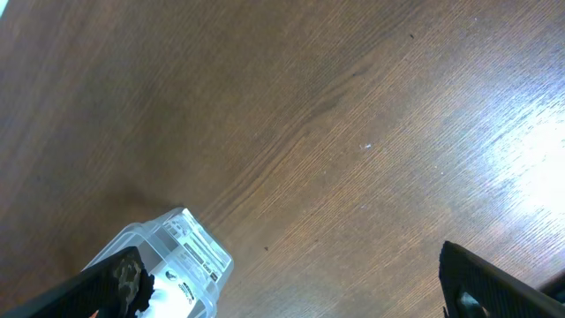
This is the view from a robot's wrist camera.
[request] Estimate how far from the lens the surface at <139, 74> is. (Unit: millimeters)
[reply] approximately 366 millimeters
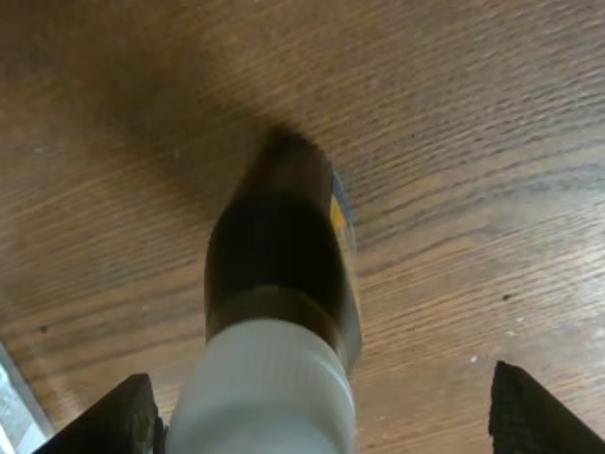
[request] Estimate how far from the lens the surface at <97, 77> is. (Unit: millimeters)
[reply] approximately 176 millimeters
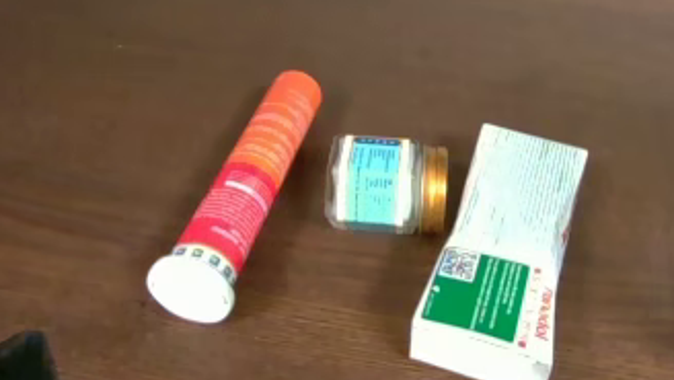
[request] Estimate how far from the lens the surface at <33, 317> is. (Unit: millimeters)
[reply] approximately 281 millimeters
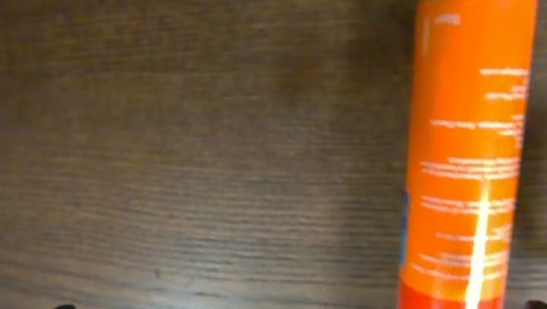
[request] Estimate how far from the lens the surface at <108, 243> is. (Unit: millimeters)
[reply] approximately 175 millimeters
